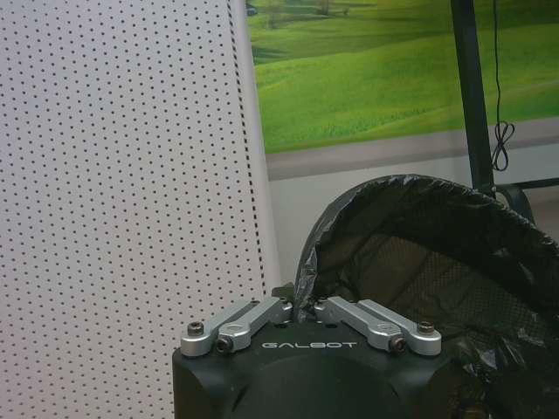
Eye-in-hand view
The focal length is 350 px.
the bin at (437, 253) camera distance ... 11.5 in.
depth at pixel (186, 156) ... 22.0 in.
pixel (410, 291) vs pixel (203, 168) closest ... Pixel (410, 291).
